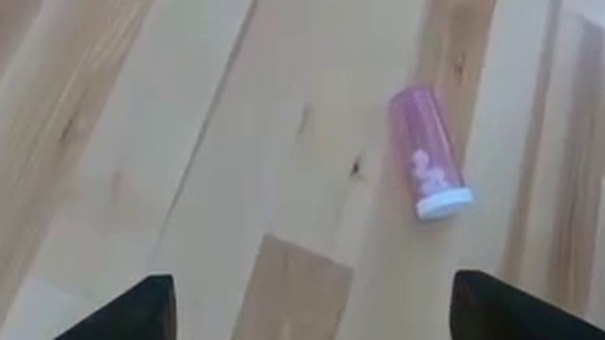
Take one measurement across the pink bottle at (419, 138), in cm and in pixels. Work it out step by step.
True size ≈ 6.9 cm
Edge pixels: (402, 93), (449, 216)
Size in pixels = √((449 - 402)² + (216 - 93)²) = 132 px
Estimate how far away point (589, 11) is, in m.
0.426
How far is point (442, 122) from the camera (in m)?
0.354
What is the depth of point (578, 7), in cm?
42.4
